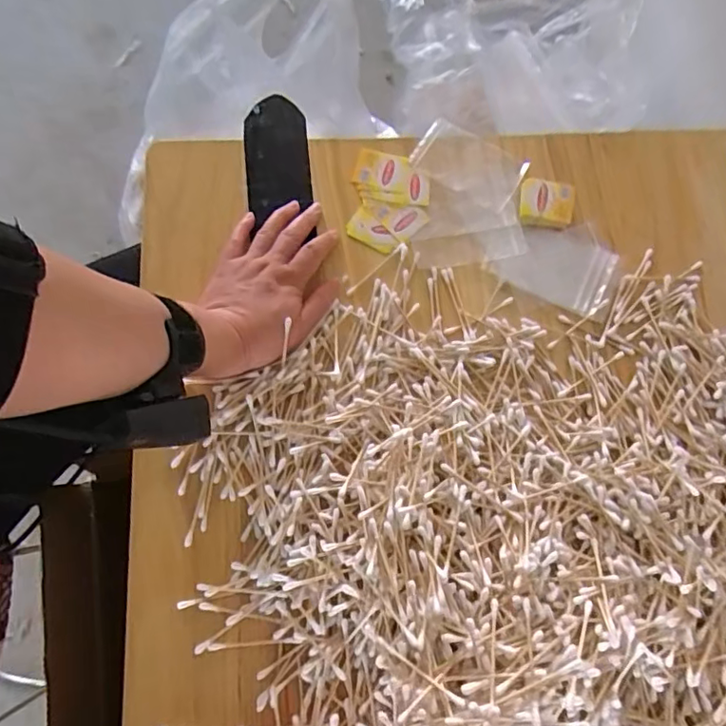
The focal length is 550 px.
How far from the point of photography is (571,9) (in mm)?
1100

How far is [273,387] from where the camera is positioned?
17.95 inches

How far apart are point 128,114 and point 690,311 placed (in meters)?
1.102

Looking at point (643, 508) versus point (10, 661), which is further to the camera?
point (10, 661)

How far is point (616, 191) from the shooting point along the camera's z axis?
1.770ft

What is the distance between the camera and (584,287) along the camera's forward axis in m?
0.505

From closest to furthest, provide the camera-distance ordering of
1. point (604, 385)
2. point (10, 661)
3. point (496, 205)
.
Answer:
1. point (604, 385)
2. point (496, 205)
3. point (10, 661)

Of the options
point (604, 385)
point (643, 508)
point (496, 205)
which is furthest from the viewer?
point (496, 205)

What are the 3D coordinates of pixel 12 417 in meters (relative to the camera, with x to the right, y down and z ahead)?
(-0.182, 0.028, 0.286)

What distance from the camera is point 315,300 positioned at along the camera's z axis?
1.565ft

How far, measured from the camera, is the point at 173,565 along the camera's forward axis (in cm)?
44.2

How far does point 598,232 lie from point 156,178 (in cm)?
42.8

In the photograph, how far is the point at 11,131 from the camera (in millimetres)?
1033

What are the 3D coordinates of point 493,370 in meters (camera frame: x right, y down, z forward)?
(0.115, 0.006, 0.483)

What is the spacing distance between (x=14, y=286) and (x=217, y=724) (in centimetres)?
35.1

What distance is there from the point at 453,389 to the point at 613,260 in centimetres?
20.8

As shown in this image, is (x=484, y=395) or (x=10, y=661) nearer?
(x=484, y=395)

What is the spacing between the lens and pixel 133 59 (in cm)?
118.0

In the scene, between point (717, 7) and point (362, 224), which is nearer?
point (362, 224)

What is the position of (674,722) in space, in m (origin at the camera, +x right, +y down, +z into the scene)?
(0.229, 0.264, 0.403)

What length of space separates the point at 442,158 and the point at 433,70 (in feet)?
2.071

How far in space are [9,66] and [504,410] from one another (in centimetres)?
121.2

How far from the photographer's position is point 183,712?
414 mm
